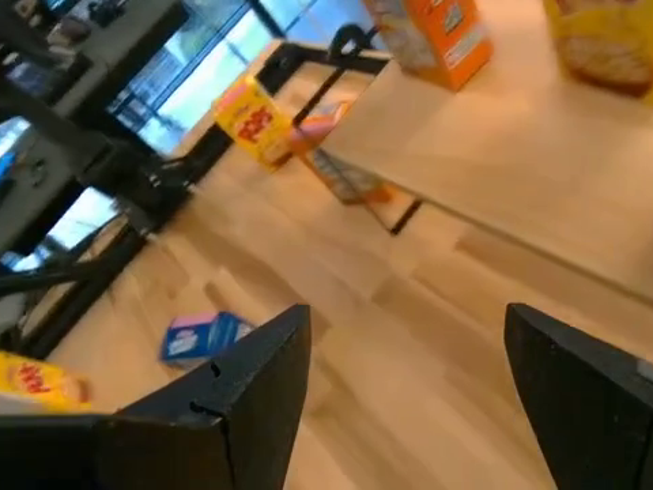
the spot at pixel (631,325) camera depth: 12.1 inches
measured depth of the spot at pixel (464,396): 14.0 inches
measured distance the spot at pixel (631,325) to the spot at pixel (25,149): 59.8 inches
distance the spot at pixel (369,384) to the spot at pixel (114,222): 27.3 inches
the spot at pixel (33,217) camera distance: 40.6 inches
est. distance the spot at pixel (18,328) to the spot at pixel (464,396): 38.5 inches
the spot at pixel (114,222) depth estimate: 35.8 inches
